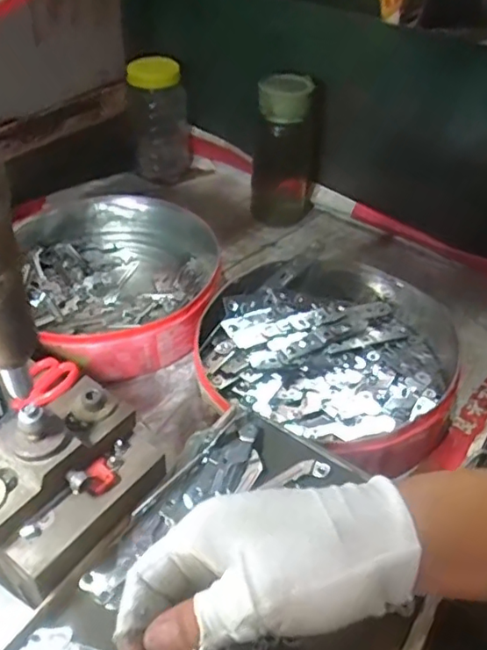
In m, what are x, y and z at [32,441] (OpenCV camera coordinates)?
(-0.130, 0.072, 0.358)

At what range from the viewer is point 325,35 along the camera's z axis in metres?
0.702

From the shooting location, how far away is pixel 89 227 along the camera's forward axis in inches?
28.74

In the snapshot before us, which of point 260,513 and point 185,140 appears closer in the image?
point 260,513

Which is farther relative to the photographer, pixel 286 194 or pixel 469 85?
pixel 286 194

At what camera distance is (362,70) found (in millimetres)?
712

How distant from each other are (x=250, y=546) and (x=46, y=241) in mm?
571

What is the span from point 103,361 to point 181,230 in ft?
0.778

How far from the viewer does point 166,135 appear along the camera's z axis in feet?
2.745

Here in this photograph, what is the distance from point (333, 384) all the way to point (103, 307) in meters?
0.264

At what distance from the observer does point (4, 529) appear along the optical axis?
0.342 meters

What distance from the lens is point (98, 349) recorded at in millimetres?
547

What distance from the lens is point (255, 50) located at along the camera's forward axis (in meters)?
0.803

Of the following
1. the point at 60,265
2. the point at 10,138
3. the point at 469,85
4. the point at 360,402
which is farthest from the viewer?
the point at 60,265

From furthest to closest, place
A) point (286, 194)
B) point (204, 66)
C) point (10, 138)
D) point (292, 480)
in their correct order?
point (204, 66)
point (286, 194)
point (292, 480)
point (10, 138)

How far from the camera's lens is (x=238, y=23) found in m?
0.802

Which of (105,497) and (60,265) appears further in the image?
(60,265)

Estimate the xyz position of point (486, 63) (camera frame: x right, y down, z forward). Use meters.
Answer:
(0.230, -0.247, 0.560)

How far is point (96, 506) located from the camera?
0.366 m

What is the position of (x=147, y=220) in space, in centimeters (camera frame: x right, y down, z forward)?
(-12.0, -13.1, 73.3)

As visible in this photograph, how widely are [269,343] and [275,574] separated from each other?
35.3cm

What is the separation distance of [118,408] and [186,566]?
164 millimetres

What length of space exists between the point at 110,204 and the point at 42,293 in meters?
0.148
